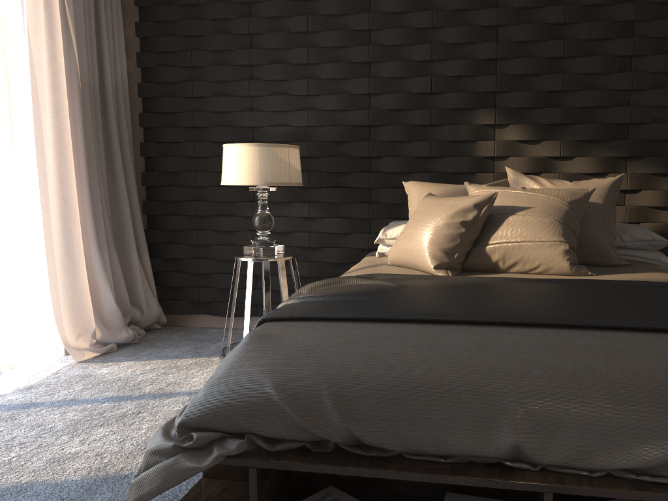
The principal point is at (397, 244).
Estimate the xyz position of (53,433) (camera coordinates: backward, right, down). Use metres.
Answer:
(-2.35, -1.41, 0.77)

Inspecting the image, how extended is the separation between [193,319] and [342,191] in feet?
4.76

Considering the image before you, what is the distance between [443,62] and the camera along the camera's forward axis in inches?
141

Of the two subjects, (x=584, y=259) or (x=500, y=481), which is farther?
(x=584, y=259)

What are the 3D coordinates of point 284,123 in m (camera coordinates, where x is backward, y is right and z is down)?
(-3.79, -0.74, -0.80)

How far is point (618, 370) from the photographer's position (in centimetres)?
154

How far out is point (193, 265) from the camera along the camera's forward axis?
13.0 feet

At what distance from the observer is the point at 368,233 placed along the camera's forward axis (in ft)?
12.3

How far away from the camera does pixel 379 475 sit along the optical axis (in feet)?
5.05

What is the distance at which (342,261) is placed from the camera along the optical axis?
3.79 metres

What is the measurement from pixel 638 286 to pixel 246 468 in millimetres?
1574

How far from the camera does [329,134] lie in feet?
12.2

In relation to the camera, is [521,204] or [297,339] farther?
[521,204]

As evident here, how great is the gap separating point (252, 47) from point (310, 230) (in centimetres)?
126

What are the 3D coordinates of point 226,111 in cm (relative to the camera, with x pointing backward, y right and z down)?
(-384, -114, -89)

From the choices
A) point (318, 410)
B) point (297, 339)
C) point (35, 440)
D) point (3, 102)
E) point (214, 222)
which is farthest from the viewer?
point (214, 222)

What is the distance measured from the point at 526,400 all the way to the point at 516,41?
8.59 ft

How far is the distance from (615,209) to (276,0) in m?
2.46

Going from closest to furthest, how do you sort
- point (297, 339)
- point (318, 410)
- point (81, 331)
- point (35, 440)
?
1. point (318, 410)
2. point (297, 339)
3. point (35, 440)
4. point (81, 331)

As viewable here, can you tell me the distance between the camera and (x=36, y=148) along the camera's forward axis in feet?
9.86

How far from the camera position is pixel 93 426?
2.41m

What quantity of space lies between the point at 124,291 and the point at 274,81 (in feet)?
5.44

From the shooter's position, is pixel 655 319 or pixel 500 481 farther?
pixel 655 319
